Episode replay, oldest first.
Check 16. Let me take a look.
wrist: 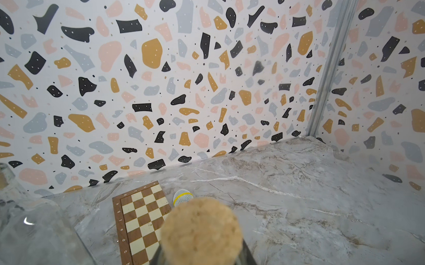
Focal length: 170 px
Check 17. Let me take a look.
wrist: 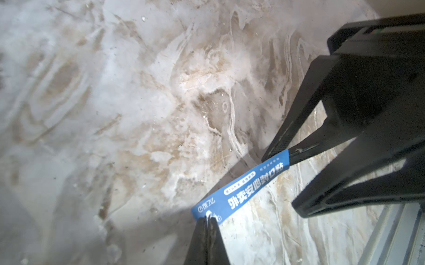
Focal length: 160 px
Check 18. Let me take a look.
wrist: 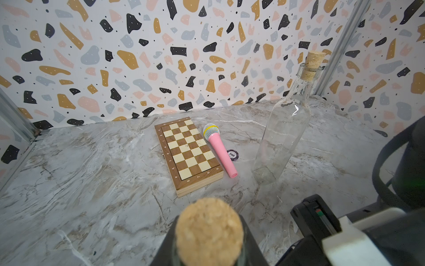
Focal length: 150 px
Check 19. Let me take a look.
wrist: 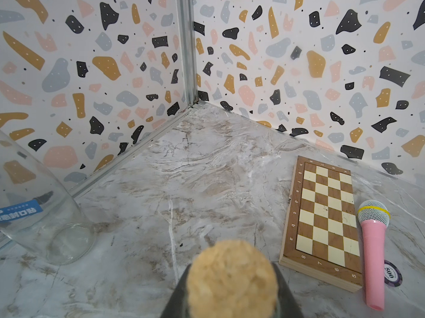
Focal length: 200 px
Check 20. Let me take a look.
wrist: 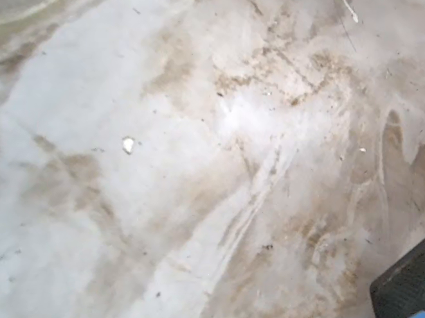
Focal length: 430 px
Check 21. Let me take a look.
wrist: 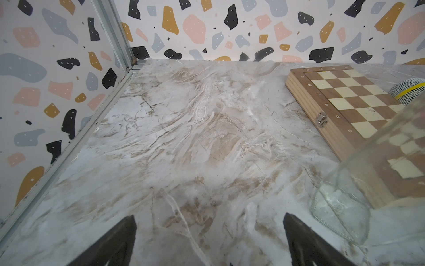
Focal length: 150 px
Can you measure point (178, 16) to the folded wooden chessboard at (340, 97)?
around 14.7 in
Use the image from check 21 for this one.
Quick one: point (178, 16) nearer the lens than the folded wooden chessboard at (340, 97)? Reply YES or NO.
NO
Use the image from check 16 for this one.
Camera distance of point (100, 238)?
around 14.0 in
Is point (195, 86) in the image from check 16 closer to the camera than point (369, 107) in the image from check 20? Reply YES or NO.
NO
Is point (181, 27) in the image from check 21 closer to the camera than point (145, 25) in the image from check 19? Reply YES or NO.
YES
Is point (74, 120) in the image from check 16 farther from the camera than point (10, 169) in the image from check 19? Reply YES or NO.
YES
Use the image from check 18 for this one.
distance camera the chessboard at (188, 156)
around 15.3 in
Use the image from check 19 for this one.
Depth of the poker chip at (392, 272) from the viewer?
around 12.1 in
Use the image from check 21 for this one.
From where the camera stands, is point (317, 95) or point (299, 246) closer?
point (299, 246)
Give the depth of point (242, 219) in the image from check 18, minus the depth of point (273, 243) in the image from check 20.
-1.2 in
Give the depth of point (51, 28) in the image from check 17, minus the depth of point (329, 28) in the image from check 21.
-10.0 in
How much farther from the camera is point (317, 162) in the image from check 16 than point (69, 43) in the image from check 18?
7.2 in
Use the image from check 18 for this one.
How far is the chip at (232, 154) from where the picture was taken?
around 17.2 in
